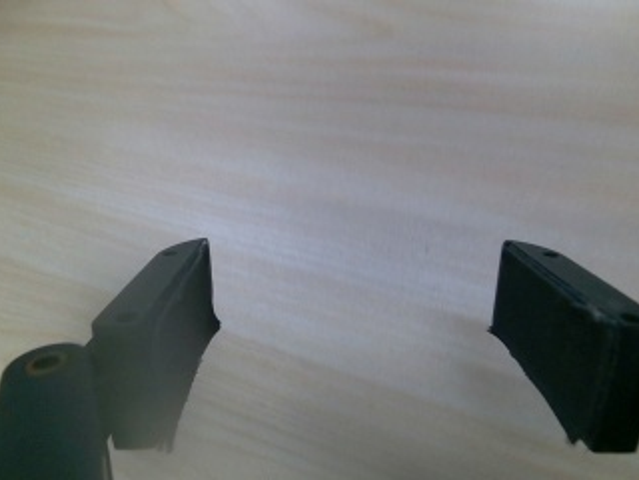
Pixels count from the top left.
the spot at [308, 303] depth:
14.7 centimeters
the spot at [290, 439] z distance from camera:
13.4 centimeters
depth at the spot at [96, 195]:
17.9 centimeters
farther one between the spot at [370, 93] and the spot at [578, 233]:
the spot at [370, 93]
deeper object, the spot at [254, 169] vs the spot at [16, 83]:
the spot at [16, 83]
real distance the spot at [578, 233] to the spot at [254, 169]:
11.4 centimeters
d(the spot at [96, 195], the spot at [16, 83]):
8.8 centimeters
